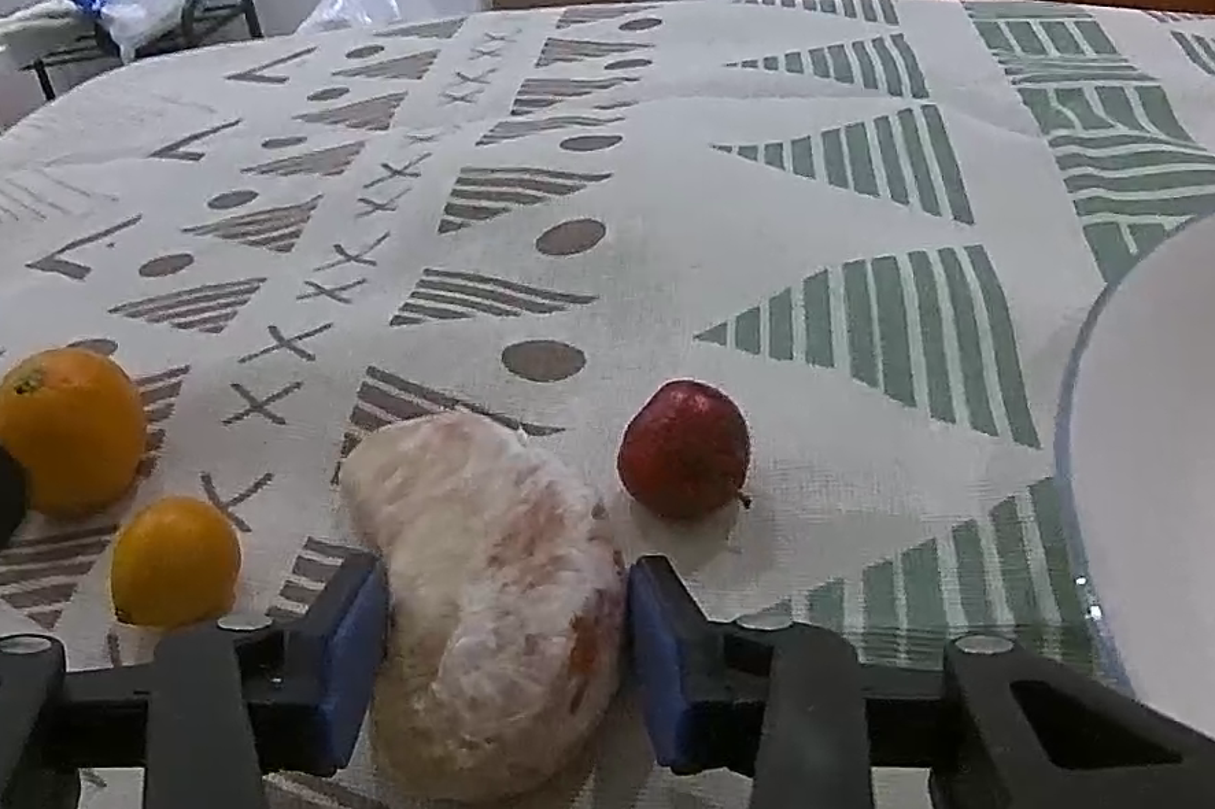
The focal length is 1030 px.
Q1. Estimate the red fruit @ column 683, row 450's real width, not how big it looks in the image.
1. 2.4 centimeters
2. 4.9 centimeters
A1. 1

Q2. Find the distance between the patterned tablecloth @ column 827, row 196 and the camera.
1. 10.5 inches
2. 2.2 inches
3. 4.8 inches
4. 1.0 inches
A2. 1

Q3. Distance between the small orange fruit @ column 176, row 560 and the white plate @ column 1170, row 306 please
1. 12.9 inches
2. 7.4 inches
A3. 2

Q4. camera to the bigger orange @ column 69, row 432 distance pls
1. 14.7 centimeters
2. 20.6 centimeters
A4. 2

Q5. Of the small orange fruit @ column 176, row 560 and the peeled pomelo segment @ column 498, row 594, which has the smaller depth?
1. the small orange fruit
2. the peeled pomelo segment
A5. 2

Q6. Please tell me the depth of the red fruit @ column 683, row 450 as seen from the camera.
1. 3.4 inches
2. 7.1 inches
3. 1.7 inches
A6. 2

